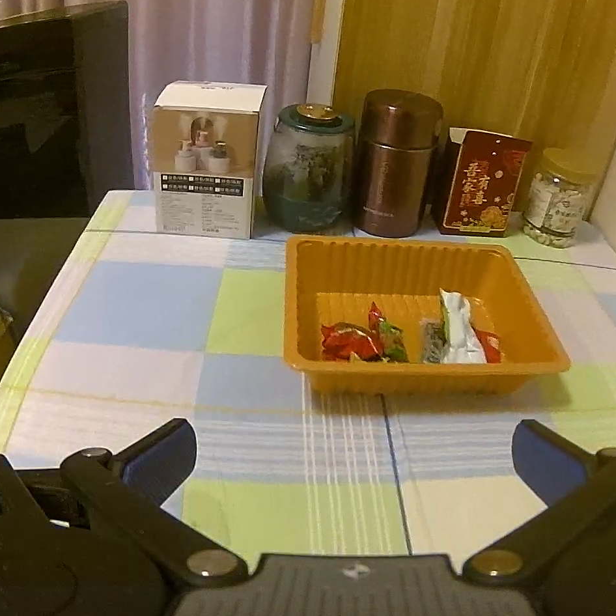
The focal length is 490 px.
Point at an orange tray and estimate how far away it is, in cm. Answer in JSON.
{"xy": [333, 277], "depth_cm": 56.5}
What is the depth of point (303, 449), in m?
0.402
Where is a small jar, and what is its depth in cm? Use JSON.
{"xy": [561, 191], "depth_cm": 68.0}
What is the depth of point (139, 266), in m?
0.559
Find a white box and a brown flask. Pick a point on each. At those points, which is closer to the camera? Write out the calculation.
White box: at (203, 132), depth ~ 53.6 cm
Brown flask: at (398, 138), depth ~ 60.7 cm
Compare the depths: 53.6 < 60.7
Answer: white box
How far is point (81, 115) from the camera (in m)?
0.667
